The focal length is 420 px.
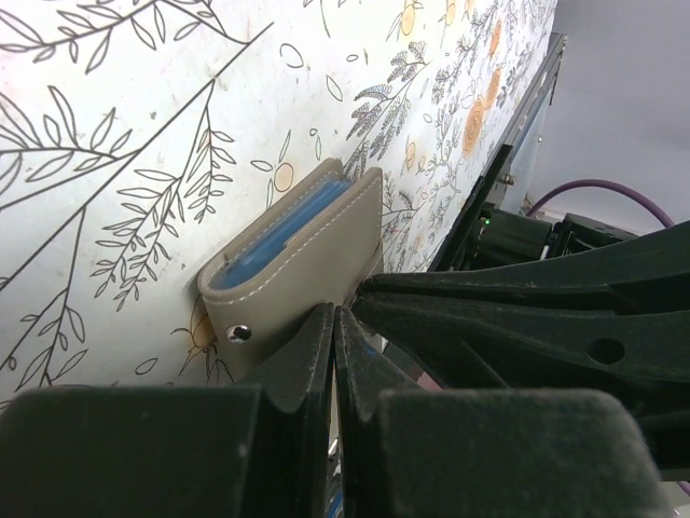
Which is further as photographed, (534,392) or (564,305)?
(564,305)

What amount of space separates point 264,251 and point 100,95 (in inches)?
2.20

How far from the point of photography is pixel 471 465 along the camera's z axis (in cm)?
3.1

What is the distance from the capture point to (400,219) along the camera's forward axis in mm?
226

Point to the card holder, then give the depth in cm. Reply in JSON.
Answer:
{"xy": [307, 243], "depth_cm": 12.4}

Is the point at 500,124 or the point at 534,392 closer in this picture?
the point at 534,392

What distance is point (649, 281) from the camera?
13.1 centimetres

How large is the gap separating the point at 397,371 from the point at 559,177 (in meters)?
0.643

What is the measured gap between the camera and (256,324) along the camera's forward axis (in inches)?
4.47

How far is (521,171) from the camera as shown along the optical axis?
0.534 meters

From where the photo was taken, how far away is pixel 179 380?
0.383ft

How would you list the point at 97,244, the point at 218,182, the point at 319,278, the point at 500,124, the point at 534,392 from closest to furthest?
the point at 534,392
the point at 97,244
the point at 218,182
the point at 319,278
the point at 500,124

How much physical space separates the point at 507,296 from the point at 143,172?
0.121m

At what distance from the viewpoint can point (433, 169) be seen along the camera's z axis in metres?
0.247

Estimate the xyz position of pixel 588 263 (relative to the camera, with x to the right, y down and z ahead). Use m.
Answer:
(0.086, 0.000, 0.143)

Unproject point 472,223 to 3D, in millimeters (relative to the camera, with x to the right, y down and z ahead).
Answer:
(115, -33, 357)

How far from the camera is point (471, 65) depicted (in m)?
0.249

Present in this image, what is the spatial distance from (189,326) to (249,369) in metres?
0.035
